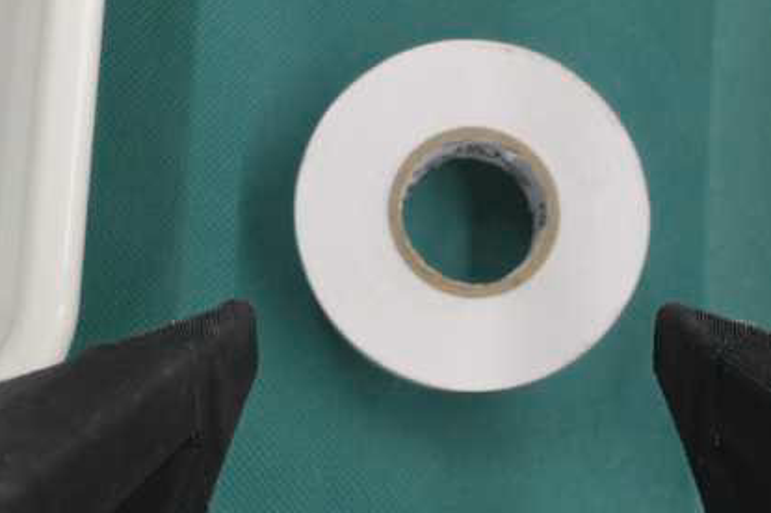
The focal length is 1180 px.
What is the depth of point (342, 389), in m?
0.263
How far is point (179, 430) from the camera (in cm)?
13.5
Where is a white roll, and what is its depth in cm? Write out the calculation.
Position in the image: (493, 103)
Edge pixels: (296, 215), (649, 215)
Size in the image = 649 - 296 = 353 px
True size ≈ 7.6 cm
Depth = focal length · true size / size in the image = 1180 · 7.6 / 353 = 25.4 cm
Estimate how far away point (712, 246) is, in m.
0.276
